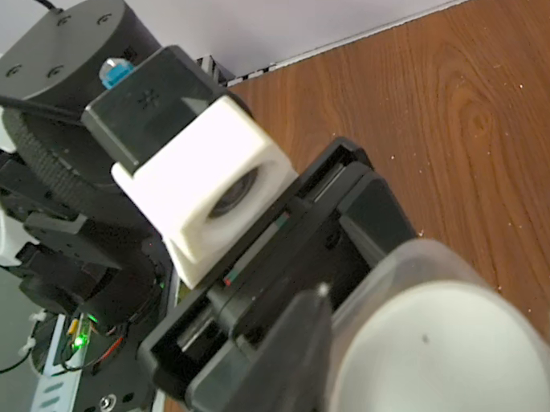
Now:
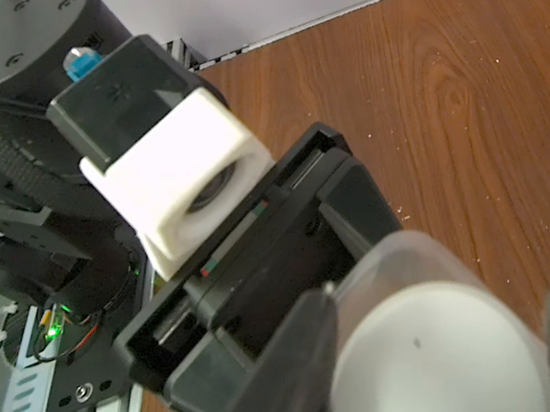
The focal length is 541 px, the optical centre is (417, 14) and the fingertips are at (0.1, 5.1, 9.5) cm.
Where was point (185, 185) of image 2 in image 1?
[207, 189]
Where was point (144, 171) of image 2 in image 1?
[169, 173]
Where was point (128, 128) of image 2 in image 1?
[155, 133]
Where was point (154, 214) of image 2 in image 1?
[178, 216]
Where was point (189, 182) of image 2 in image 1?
[212, 186]
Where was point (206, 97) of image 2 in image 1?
[230, 105]
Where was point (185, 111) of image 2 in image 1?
[210, 117]
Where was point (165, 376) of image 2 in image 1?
[187, 382]
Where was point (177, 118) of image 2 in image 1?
[202, 124]
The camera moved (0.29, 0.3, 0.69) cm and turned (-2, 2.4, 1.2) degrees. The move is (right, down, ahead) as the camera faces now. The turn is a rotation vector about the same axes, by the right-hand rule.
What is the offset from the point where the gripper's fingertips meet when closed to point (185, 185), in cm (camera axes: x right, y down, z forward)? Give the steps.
Match in image 1: (207, 189)
Lens distortion: small
Without the rotation = (207, 189) rotated by (2, -2.4, -1.2) degrees = (186, 176)
Shift in y = 176 - 185 = -9 px, too small to triangulate
Estimated depth ≈ 15.2 cm
Right of the camera ≈ -6.6 cm
Down from the camera ≈ 4.5 cm
Offset = (right, down, depth) - fingertips = (-6.6, 4.5, 15.2) - (0.1, 5.1, 9.5) = (-6.7, -0.6, 5.7) cm
Between the fingers? no
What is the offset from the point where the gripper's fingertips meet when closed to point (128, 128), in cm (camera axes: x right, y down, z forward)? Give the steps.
Match in image 1: (155, 133)
Lens distortion: small
Without the rotation = (155, 133) rotated by (2, -2.4, -1.2) degrees = (131, 121)
Shift in y = 121 - 128 = -7 px, too small to triangulate
Estimated depth ≈ 15.6 cm
Right of the camera ≈ -8.4 cm
Down from the camera ≈ 3.1 cm
Offset = (right, down, depth) - fingertips = (-8.4, 3.1, 15.6) - (0.1, 5.1, 9.5) = (-8.5, -2.0, 6.1) cm
Between the fingers? no
